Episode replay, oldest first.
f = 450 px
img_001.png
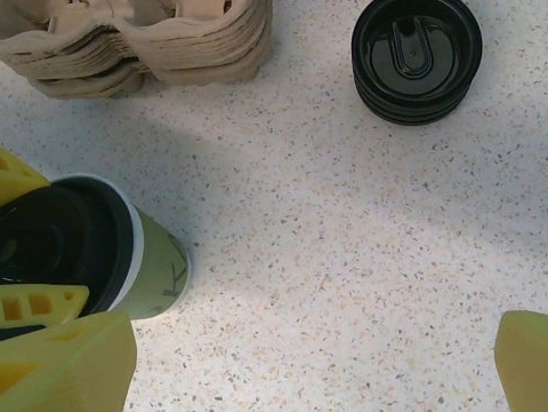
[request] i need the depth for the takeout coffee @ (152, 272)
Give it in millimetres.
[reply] 261 millimeters
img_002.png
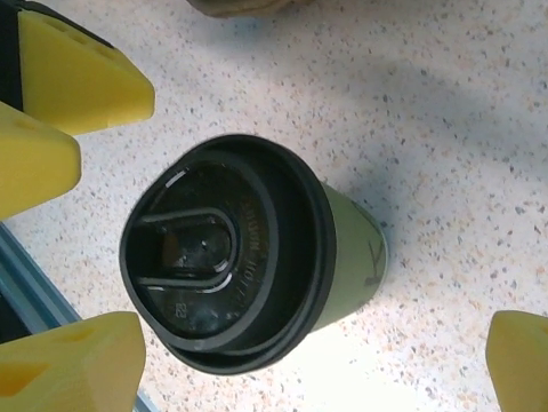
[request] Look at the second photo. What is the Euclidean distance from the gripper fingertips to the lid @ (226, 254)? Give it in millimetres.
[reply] 68 millimeters
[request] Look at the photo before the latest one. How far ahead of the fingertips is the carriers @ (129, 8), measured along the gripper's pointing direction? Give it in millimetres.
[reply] 268 millimeters
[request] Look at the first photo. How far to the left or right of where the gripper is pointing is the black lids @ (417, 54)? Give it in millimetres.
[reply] 77 millimeters right
